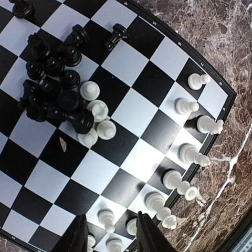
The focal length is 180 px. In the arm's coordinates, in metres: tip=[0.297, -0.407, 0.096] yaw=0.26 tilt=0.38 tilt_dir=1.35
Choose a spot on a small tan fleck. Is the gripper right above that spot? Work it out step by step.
Small tan fleck: at (63, 143)
Spot straight below the gripper: (98, 181)
Error right in the image ≈ -0.029 m
Error up in the image ≈ 0.037 m
Image right, in the arm's axes = (cos(yaw), sin(yaw)) = (cos(0.26), sin(0.26)) = (0.966, 0.257)
Image up, in the arm's axes = (-sin(yaw), cos(yaw)) = (-0.257, 0.966)
Move = error right × image right + error up × image up = -0.029 × (0.966, 0.257) + 0.037 × (-0.257, 0.966) = (-0.038, 0.028) m
Target = tip + move = (0.297, -0.407) + (-0.038, 0.028) = (0.259, -0.379) m
Length of the move = √((-0.038)² + 0.028²) = 0.047 m
Lined up (within 0.02 m)? 0.047 ≥ 0.02, so no
